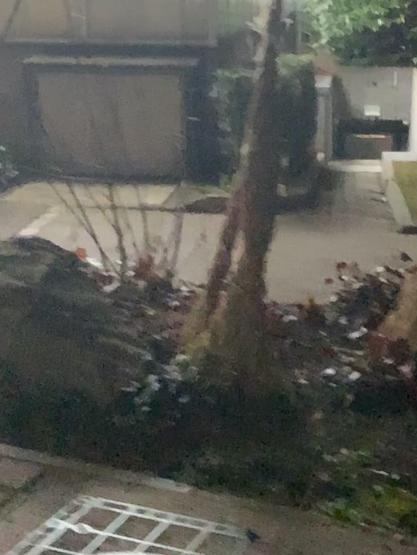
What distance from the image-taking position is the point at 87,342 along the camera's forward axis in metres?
3.81

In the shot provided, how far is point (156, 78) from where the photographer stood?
4.69 m

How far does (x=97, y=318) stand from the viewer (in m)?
3.90

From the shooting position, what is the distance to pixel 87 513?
3.11m

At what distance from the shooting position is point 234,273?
146 inches

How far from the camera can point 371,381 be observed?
3992 mm

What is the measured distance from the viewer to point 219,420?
3700mm

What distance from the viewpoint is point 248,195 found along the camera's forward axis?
362 centimetres

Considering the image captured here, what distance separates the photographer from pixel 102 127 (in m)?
4.64
